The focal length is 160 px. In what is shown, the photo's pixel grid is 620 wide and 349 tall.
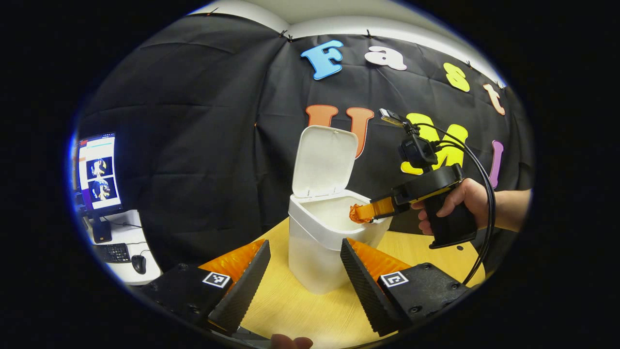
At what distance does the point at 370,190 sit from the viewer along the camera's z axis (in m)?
0.63

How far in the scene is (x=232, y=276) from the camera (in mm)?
74

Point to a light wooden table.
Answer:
(300, 305)

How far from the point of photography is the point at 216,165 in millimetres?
612

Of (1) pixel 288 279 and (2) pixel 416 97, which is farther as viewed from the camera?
(2) pixel 416 97

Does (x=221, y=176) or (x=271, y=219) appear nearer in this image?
(x=221, y=176)

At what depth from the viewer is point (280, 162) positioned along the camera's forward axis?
2.395 ft

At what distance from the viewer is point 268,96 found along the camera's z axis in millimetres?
678

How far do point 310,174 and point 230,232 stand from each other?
0.67 meters

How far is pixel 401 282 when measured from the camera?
56 mm

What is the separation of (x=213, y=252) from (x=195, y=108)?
2.708 ft

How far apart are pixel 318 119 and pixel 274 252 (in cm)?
64.3

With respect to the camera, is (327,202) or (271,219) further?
(271,219)

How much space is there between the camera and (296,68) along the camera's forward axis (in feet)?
2.09

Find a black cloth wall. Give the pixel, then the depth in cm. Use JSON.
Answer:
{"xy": [203, 145], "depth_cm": 54.3}

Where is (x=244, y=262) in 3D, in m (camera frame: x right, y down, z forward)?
(-0.049, 0.073, 0.095)

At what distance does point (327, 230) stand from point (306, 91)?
733 mm

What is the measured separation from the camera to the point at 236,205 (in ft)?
2.38

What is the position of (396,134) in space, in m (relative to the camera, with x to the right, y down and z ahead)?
(0.365, -0.213, 0.545)
